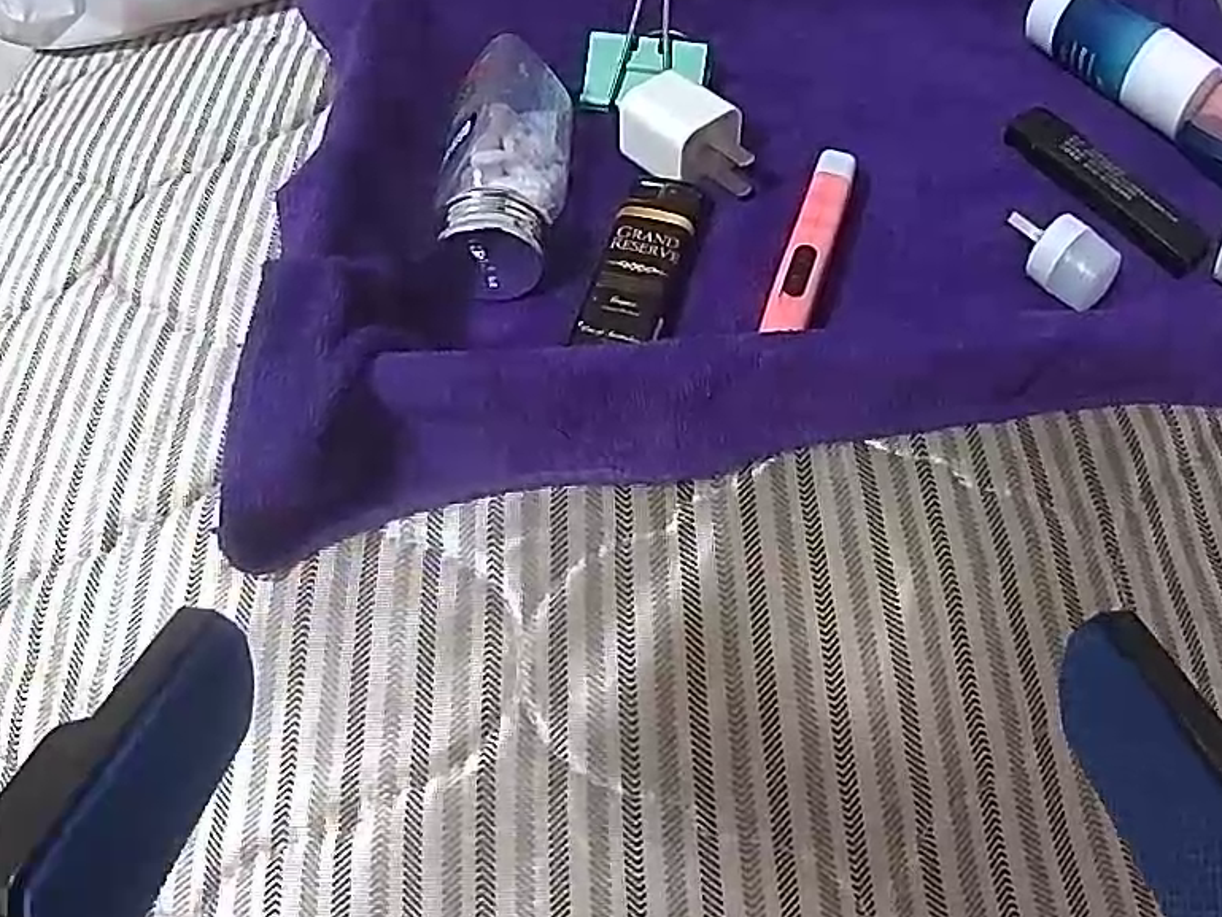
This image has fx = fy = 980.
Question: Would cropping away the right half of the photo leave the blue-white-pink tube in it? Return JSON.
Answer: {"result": "no"}

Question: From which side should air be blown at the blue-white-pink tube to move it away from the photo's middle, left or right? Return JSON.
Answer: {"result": "left"}

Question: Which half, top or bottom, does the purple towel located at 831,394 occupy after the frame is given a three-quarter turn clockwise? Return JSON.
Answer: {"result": "top"}

